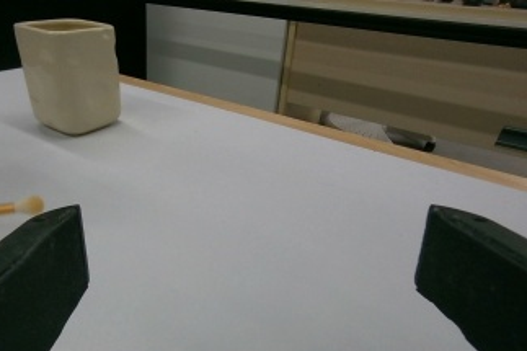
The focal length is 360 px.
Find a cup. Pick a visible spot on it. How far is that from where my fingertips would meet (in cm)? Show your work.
Where the fingertips would meet: pixel (247, 216), depth: about 11.2 cm
Cup: pixel (66, 44), depth: about 33.8 cm
Ahead = object depth - fingertip depth = 33.8 - 11.2 = 22.6 cm
Right of the fingertips: about -15.6 cm
Down from the fingertips: about -15.1 cm
Distance = sqrt(ahead^2 + right^2 + down^2) = sqrt(22.6^2 + (-15.6)^2 + (-15.1)^2) = 31.3 cm
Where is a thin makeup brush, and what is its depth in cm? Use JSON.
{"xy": [28, 206], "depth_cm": 24.6}
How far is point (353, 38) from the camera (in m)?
1.293
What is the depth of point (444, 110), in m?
1.227
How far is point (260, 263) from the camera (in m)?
0.230
